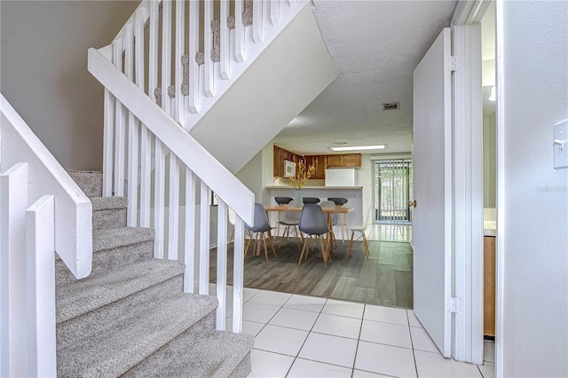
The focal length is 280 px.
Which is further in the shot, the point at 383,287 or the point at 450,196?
the point at 383,287

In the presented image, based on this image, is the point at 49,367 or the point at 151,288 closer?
the point at 49,367

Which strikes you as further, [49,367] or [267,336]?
[267,336]

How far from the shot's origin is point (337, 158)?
777 centimetres

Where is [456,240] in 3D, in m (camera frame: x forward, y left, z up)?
(1.65, -1.03, -0.31)

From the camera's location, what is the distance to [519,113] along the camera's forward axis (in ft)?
2.77

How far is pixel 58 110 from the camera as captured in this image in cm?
222

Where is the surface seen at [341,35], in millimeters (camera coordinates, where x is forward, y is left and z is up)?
(2021, -419, 1121)

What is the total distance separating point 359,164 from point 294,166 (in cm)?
180

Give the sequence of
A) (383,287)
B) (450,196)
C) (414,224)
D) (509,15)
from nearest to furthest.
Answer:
(509,15) → (450,196) → (414,224) → (383,287)

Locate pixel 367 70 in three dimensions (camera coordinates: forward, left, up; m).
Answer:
(2.59, -0.79, 1.11)

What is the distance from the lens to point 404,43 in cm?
210

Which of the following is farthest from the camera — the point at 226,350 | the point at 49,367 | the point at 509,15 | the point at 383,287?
the point at 383,287

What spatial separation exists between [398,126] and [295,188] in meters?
2.34

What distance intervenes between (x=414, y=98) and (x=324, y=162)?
5678mm

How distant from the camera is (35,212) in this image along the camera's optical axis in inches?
22.6

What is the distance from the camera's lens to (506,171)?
3.01 feet

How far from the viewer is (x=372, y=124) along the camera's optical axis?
4.51m

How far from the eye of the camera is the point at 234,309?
1.53 m

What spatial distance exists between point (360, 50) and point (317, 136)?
3.08 m

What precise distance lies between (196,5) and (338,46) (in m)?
1.08

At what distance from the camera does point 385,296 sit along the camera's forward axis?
2.64 m

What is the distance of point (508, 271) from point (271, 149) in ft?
17.7
